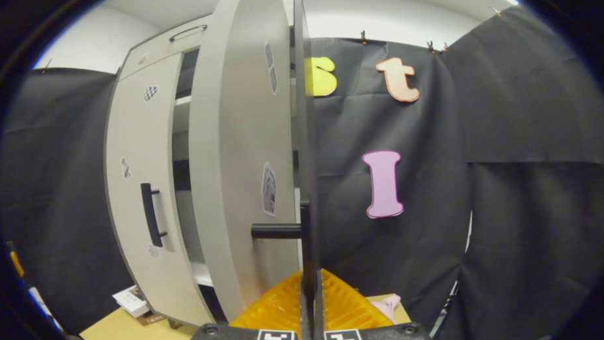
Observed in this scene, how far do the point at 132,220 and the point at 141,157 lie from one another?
177mm

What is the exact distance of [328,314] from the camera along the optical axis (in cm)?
7.4

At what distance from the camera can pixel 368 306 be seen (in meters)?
0.078

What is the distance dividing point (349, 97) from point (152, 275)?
1.034m

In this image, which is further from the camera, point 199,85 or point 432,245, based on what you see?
point 432,245

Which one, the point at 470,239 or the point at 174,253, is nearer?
the point at 174,253

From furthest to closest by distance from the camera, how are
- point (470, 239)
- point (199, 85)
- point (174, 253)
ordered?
point (470, 239)
point (174, 253)
point (199, 85)

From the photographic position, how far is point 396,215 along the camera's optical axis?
84.5 centimetres

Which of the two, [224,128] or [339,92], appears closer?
[224,128]

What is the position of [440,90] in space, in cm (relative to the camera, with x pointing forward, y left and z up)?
(83.4, -69.3, 48.8)

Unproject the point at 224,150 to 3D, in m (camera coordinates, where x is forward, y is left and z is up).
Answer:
(0.092, 0.036, 0.011)

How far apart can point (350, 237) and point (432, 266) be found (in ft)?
1.661

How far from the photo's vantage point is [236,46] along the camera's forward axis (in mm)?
98

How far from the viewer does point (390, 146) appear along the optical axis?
85.5 centimetres

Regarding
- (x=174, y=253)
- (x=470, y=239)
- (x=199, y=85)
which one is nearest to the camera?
(x=199, y=85)

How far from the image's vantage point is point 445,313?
0.796 m

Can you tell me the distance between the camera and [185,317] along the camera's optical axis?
15.34 inches

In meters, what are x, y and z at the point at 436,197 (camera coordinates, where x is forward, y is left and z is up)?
(0.823, -0.626, -0.131)

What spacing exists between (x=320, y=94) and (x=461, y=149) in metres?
0.737

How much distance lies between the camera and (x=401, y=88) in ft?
2.803

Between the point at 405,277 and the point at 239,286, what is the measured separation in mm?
1073

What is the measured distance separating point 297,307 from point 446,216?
40.02 inches

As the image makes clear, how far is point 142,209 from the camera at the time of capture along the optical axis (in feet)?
1.199
